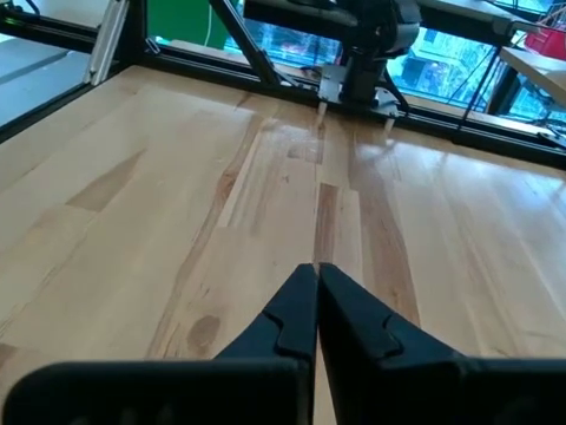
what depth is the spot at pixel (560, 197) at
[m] It's about 0.515 metres away.
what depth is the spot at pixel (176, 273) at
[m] It's about 0.284 metres away.
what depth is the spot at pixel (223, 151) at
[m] It's about 0.438 metres away.
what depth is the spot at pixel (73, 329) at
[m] It's about 0.233 metres away.
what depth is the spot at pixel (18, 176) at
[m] It's about 0.336 metres away.
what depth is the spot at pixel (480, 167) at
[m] It's about 0.542 metres away.
